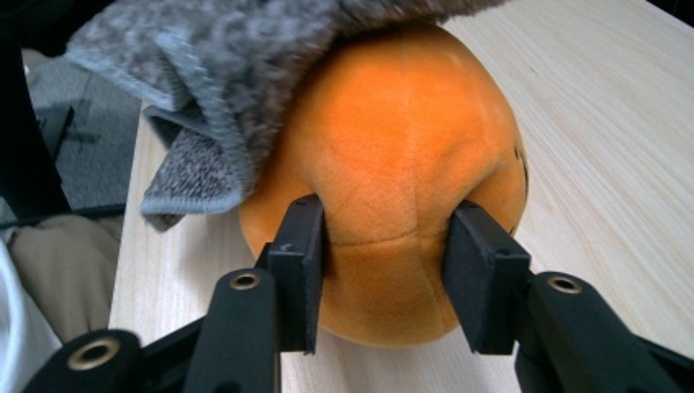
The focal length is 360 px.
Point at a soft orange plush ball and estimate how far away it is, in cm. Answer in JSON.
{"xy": [393, 130], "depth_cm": 8.3}
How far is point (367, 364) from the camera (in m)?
0.165
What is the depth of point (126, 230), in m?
0.200
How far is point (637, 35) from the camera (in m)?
0.404
